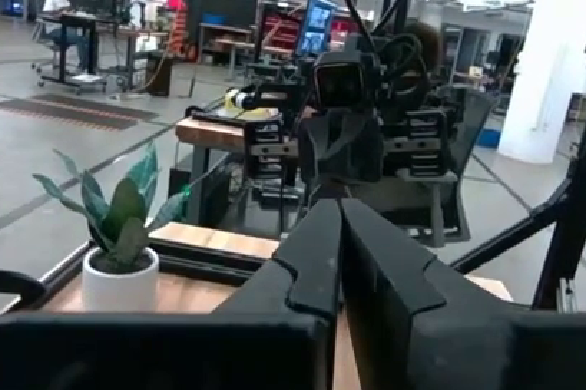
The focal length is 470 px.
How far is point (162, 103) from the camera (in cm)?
526.1
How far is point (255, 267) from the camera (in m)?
0.783
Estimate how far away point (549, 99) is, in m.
4.862
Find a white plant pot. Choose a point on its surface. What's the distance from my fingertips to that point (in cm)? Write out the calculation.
Where the fingertips would meet: pixel (346, 222), depth ≈ 11.0 cm
White plant pot: pixel (115, 293), depth ≈ 59.6 cm
Ahead = object depth - fingertip depth = 59.6 - 11.0 = 48.6 cm
Right of the fingertips ≈ -25.3 cm
Down from the fingertips ≈ 17.7 cm
Distance = sqrt(ahead^2 + right^2 + down^2) = sqrt(48.6^2 + (-25.3)^2 + 17.7^2) = 57.6 cm
